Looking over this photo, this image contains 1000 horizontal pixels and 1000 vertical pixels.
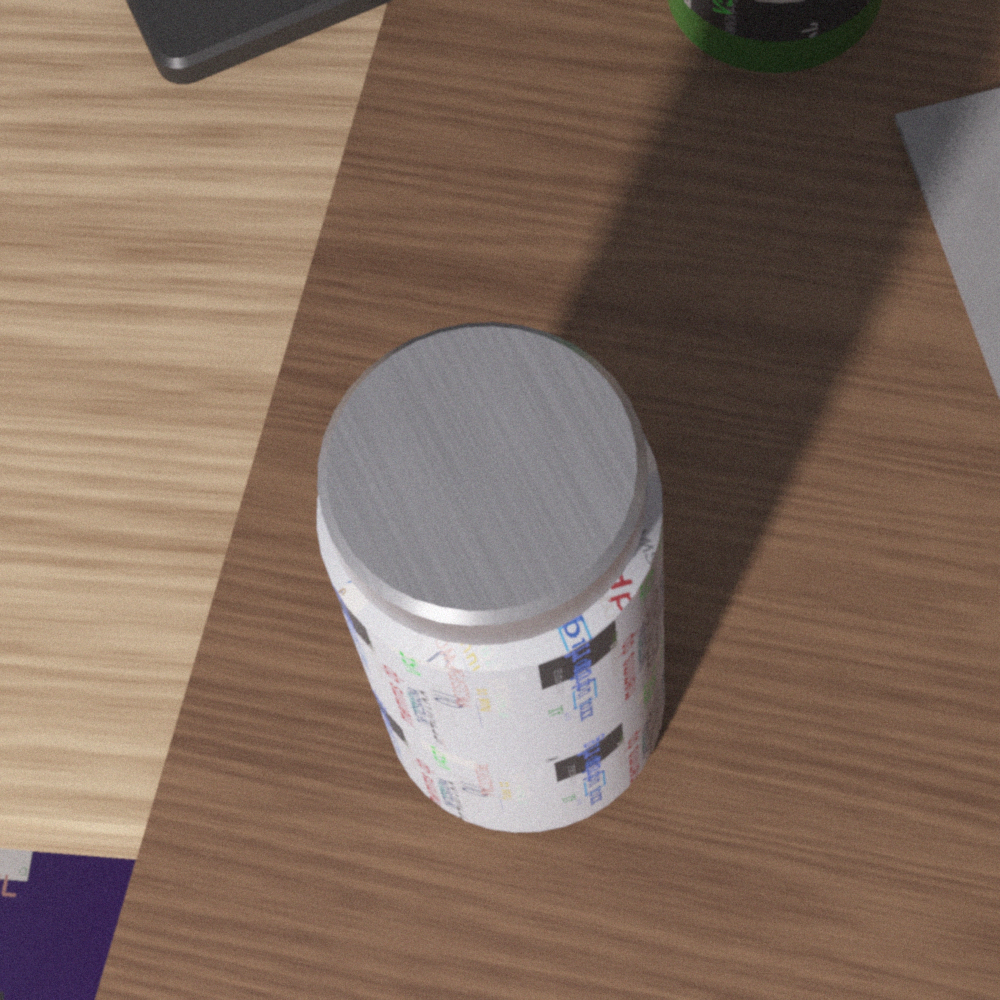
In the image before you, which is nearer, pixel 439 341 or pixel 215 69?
pixel 439 341

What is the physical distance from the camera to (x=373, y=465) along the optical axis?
430 mm

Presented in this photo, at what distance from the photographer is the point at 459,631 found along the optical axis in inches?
16.64

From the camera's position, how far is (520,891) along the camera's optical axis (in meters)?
0.543

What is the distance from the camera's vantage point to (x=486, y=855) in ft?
1.794

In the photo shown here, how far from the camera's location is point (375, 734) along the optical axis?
1.839ft

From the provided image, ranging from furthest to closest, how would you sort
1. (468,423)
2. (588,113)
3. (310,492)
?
(588,113) → (310,492) → (468,423)

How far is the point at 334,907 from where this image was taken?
1.787ft

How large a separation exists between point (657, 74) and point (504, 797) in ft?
0.722

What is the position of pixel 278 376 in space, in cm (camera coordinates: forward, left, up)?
(60.1, 5.8, 3.2)

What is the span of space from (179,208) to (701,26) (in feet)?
0.492

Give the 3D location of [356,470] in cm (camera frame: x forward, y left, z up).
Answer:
(43.0, 2.7, 0.6)

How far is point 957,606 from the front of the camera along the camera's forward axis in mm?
563

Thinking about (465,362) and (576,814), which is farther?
(576,814)

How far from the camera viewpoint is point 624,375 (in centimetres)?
59.4

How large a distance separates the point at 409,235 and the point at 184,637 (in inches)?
4.92

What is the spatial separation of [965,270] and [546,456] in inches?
8.20
